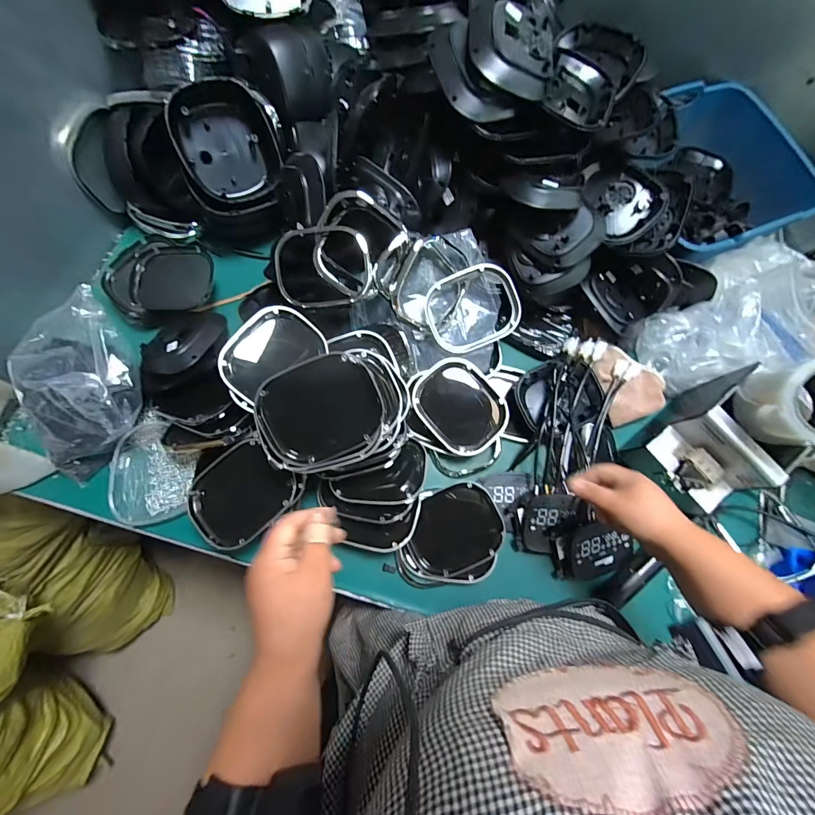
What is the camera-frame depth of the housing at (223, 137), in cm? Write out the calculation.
Edge pixels: (223, 76), (223, 213)
Actual span across the view ~ 21.9 cm
Span in the image = 213 - 76 = 137 px
Focal length ~ 370 px
Distance from the camera = focal length * actual span / span in the image = 370 * 21.9 / 137 = 59.1 cm
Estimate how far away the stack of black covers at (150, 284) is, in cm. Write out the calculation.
Edge pixels: (101, 284), (214, 284)
Actual span across the view ~ 19.0 cm
Span in the image = 214 - 101 = 113 px
Distance from the camera = focal length * actual span / span in the image = 370 * 19.0 / 113 = 62.2 cm
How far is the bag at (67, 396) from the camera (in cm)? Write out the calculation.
Edge pixels: (34, 323), (116, 447)
Actual span across the view ~ 21.1 cm
Span in the image = sqrt((116 - 34)**2 + (447 - 323)**2) = 149 px
Distance from the camera = focal length * actual span / span in the image = 370 * 21.1 / 149 = 52.4 cm
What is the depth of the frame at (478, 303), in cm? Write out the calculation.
Edge pixels: (427, 328), (516, 290)
Actual span across the view ~ 15.2 cm
Span in the image = sqrt((516 - 427)**2 + (328 - 290)**2) = 97 px
Distance from the camera = focal length * actual span / span in the image = 370 * 15.2 / 97 = 58.0 cm
